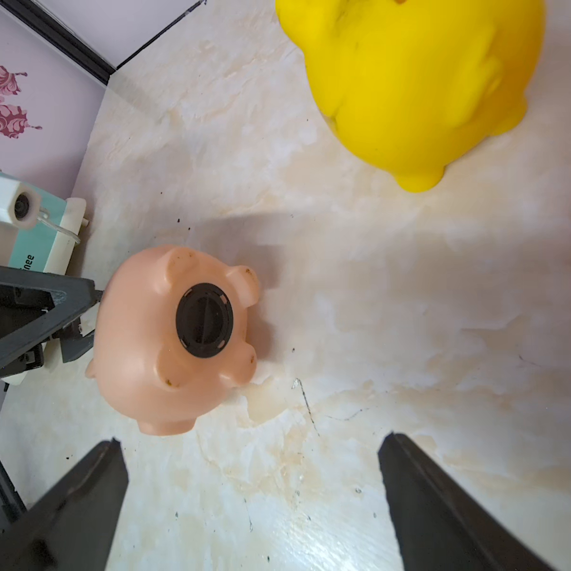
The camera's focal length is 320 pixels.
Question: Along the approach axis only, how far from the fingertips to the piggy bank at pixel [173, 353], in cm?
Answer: 7.4 centimeters

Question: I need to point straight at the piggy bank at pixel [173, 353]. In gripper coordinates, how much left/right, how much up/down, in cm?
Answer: 4.4 centimeters left / 2.5 centimeters down

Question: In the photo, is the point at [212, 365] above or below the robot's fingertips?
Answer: above

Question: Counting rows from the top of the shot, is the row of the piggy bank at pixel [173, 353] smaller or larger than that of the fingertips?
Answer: smaller

